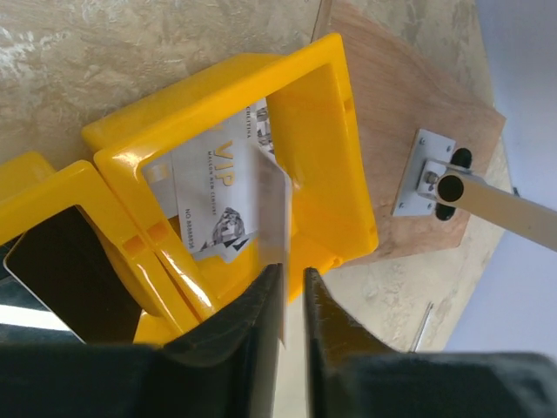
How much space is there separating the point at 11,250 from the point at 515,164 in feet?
2.615

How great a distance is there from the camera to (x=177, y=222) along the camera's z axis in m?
0.213

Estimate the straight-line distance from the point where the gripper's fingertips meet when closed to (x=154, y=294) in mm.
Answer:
57

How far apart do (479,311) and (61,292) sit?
0.875 m

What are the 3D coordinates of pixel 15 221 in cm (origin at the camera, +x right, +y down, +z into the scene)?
(-7.7, 0.4, 11.7)

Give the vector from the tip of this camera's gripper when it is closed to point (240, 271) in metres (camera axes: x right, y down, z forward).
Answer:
(-0.032, 0.019, 0.126)

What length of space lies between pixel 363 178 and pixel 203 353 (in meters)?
0.168

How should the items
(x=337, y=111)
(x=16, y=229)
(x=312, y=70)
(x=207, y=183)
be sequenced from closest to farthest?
(x=16, y=229), (x=312, y=70), (x=337, y=111), (x=207, y=183)

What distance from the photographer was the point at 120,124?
0.173m

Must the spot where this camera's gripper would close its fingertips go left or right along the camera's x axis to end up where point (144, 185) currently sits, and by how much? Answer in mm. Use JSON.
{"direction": "left", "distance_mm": 52}

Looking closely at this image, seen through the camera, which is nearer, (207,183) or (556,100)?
(207,183)

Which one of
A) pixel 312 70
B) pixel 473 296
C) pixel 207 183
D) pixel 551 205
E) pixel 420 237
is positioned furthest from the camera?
pixel 473 296

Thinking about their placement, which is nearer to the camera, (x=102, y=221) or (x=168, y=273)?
(x=102, y=221)

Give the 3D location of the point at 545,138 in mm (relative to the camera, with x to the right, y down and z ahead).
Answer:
(447, -118, 584)

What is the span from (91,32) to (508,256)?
915 millimetres

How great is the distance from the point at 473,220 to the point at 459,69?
322 mm

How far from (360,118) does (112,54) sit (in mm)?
200

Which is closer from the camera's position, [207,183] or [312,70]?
[312,70]

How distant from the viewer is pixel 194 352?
0.229ft

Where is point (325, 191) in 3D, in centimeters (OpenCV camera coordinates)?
(3.1, -1.2, 24.5)

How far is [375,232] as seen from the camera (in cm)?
24.3

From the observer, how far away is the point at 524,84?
1.673 feet

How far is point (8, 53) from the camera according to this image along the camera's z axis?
0.168m

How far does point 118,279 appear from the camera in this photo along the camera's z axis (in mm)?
204

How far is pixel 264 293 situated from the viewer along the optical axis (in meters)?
0.111

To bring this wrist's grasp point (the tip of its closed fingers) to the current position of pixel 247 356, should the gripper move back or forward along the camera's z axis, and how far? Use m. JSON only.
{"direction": "back", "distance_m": 0.079}

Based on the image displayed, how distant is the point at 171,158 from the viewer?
19.9 centimetres
